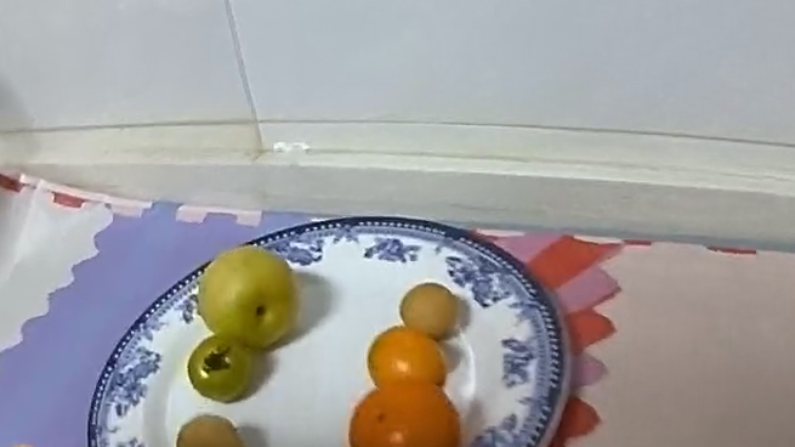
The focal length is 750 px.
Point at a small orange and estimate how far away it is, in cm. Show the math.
Position in the image: (407, 434)
Opposite edges: (348, 435), (460, 435)
Size in the image = 460 - 348 = 112 px
Actual size ≈ 4.1 cm
Distance = focal length * actual size / size in the image = 750 * 4.1 / 112 = 27.5 cm
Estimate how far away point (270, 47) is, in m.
0.38
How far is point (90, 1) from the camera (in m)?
0.38
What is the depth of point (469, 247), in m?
0.38
